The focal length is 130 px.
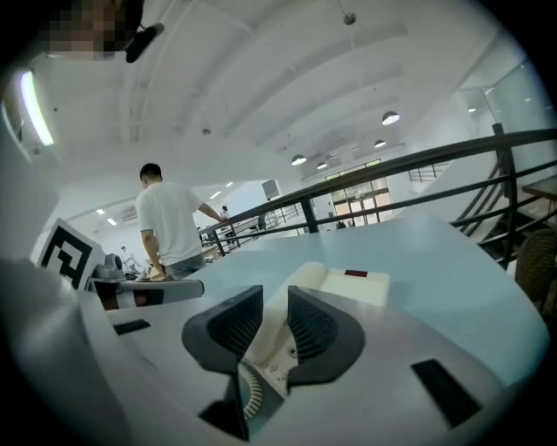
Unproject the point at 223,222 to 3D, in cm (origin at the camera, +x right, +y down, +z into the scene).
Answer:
(-62.9, 2.1, 142.6)

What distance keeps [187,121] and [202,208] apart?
3047mm

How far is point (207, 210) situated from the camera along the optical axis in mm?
1246

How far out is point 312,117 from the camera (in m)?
3.72

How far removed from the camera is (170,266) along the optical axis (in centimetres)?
88.0

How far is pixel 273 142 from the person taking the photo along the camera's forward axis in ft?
15.72

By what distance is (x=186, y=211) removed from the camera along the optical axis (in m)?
1.03

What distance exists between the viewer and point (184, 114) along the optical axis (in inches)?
85.49

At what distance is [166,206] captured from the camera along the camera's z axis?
0.88 m

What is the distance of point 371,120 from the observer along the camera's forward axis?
385.1 centimetres

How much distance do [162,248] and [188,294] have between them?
113.7cm

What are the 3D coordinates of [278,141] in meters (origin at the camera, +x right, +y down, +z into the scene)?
(-0.025, -3.175, 4.813)

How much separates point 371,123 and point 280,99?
397.4 cm

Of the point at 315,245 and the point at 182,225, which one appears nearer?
the point at 315,245

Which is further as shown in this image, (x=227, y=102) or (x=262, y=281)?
(x=227, y=102)

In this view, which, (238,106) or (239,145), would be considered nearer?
(238,106)

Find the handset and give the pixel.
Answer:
(305, 280)

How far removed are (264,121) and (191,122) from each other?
7.042ft
